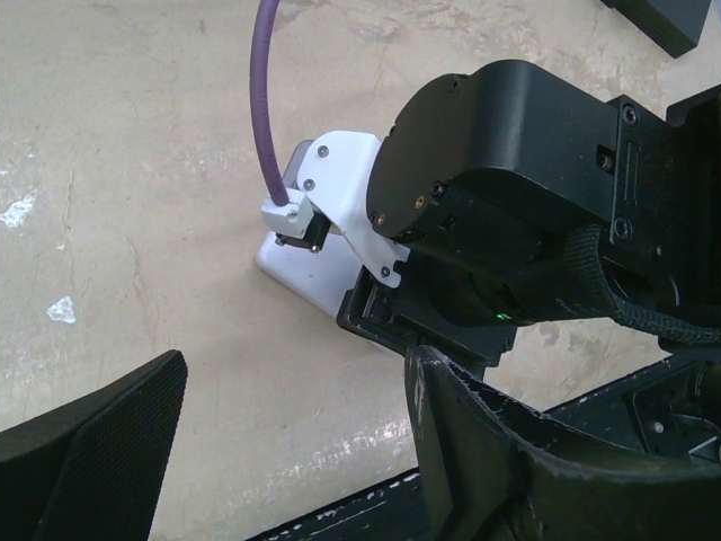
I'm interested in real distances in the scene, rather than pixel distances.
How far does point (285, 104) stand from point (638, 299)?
0.299 m

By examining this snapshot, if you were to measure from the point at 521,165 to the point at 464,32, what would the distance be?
39.1 centimetres

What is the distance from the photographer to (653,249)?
15.0 centimetres

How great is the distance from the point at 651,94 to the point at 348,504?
0.528m

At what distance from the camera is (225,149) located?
1.166 feet

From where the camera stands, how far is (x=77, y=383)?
293 millimetres

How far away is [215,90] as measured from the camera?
36.0cm

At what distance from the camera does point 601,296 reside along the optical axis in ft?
0.496

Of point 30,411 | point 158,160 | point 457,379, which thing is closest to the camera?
point 457,379

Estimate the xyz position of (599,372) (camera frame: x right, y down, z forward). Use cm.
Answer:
(22.0, 9.4, 45.9)

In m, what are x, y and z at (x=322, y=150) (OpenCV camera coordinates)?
(-0.018, -0.056, 0.227)

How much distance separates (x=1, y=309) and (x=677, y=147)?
35.3 centimetres

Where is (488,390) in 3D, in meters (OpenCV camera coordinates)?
(0.028, 0.027, 0.109)

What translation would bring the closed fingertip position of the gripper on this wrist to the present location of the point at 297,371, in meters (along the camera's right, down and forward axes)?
(-0.028, 0.048, 0.204)

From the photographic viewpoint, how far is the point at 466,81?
14.4 centimetres

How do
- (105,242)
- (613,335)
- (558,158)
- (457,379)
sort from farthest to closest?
(613,335), (105,242), (558,158), (457,379)

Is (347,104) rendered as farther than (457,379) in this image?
Yes

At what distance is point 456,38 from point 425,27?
3.3 cm

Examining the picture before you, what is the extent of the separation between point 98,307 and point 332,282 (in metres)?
0.160

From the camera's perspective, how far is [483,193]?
5.54 inches

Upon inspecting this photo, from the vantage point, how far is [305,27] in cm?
39.8

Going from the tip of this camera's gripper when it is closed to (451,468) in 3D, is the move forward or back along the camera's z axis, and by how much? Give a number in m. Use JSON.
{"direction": "back", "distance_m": 0.044}

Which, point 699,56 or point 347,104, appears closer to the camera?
point 347,104

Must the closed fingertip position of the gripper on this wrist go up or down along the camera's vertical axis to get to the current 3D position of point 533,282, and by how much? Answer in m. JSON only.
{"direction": "up", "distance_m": 0.021}

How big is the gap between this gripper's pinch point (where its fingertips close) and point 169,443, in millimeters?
45

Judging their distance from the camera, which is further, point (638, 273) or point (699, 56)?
point (699, 56)

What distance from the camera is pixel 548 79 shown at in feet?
0.454
